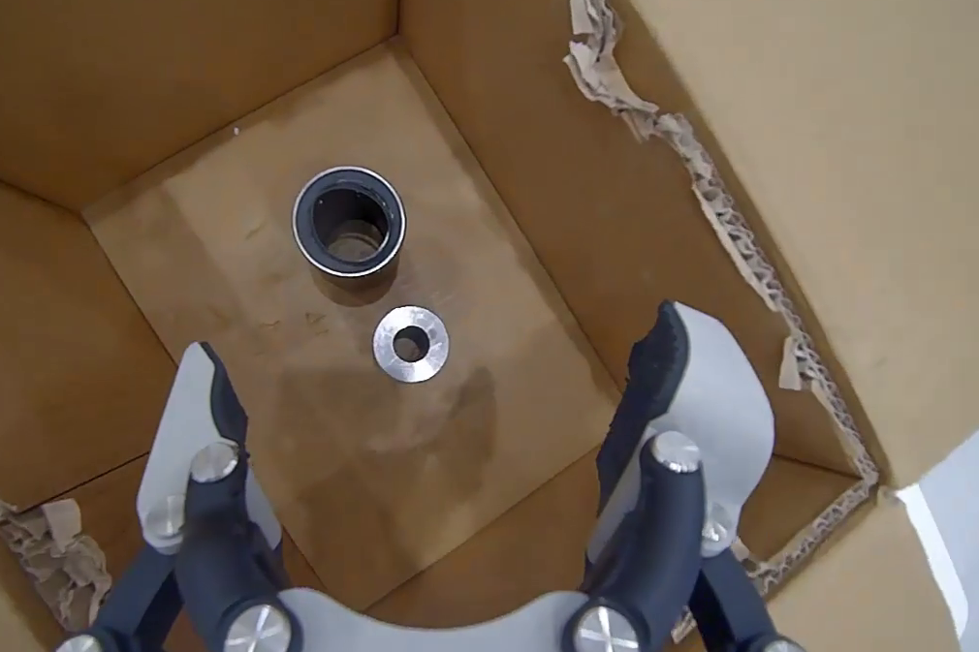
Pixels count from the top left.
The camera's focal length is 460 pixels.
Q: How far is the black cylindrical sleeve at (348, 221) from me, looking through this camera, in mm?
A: The black cylindrical sleeve at (348, 221) sits about 240 millimetres away.
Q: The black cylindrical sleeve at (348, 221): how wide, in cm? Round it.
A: The black cylindrical sleeve at (348, 221): about 5 centimetres.
